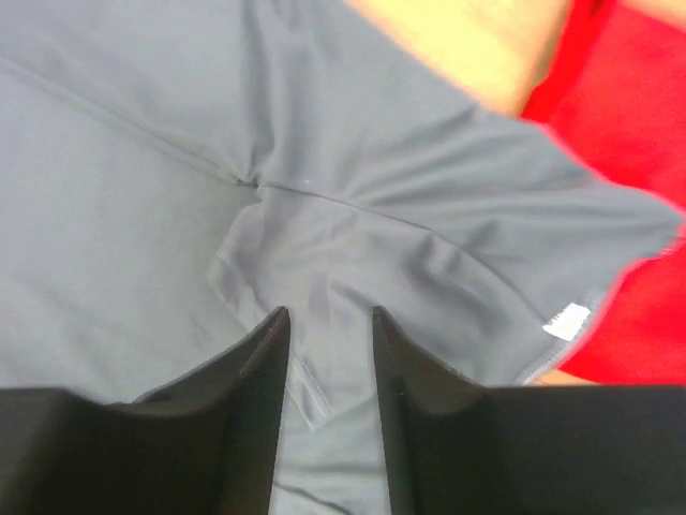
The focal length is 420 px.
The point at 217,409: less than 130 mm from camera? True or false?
True.
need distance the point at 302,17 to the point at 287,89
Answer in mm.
38 mm.
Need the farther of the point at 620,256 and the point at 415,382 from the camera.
The point at 620,256.
